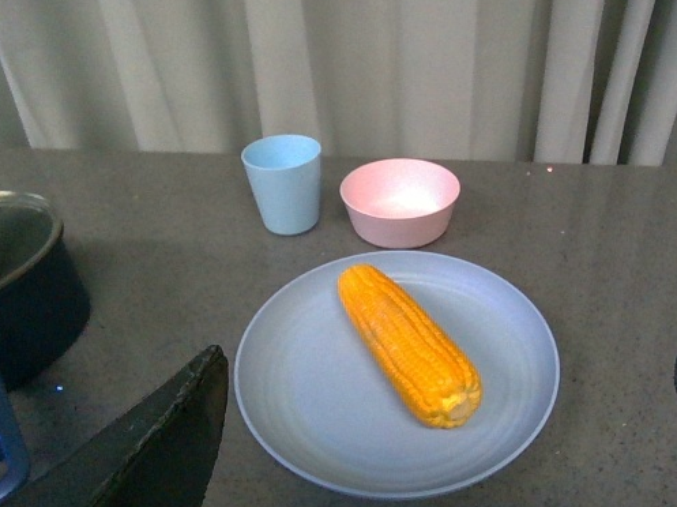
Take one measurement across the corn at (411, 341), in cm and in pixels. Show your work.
Physical span ≈ 4.7 cm
Edge pixels: (379, 365), (435, 324)
Span in the image = sqrt((435 - 379)^2 + (365 - 324)^2) = 69 px
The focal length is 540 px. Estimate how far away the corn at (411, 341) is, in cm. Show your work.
Depth = focal length * physical span / span in the image = 540 * 4.7 / 69 = 36.8 cm
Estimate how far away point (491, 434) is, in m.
0.351
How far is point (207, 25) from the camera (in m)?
0.651
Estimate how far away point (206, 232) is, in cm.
56.7
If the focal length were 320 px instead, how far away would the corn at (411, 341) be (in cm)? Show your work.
Depth = focal length * physical span / span in the image = 320 * 4.7 / 69 = 21.8 cm
